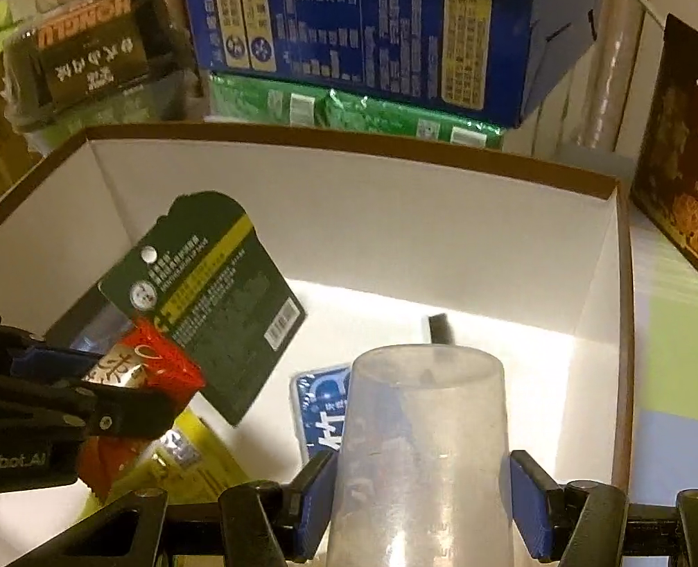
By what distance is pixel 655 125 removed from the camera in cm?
31.6

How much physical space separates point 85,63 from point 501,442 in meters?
0.486

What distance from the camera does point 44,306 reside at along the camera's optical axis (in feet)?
1.012

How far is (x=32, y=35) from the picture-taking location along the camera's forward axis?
37.7 cm

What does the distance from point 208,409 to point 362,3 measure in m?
0.254

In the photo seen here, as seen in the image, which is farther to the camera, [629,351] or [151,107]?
[151,107]

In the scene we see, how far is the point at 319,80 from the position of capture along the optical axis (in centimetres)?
34.3

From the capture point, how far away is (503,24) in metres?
0.244

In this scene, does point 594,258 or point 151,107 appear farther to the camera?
point 151,107

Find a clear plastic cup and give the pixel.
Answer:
(423, 468)

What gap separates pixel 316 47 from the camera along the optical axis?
0.326 m

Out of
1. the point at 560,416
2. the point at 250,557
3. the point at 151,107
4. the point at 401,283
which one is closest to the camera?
the point at 250,557

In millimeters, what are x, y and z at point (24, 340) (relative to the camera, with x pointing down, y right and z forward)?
(19, -130, 175)

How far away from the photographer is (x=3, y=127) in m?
0.916

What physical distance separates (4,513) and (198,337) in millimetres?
171

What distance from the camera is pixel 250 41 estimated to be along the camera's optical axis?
1.158 feet

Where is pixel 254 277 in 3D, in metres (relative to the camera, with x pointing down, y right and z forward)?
(-0.004, -0.053, 0.288)

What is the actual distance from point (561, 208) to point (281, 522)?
199 mm
